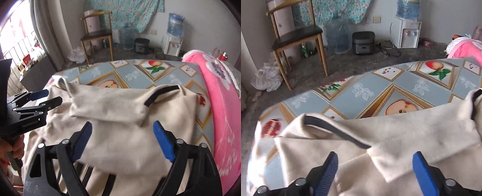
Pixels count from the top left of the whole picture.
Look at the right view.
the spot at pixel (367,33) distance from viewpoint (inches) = 56.6
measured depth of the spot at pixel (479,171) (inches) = 5.9
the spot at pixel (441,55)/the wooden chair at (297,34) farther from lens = spot at pixel (441,55)
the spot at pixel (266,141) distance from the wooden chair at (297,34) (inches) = 39.9
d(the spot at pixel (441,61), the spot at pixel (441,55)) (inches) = 54.8
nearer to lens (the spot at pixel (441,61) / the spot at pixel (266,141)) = spot at pixel (266,141)
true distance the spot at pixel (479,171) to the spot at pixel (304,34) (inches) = 47.1
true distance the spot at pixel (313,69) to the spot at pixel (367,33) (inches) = 26.9
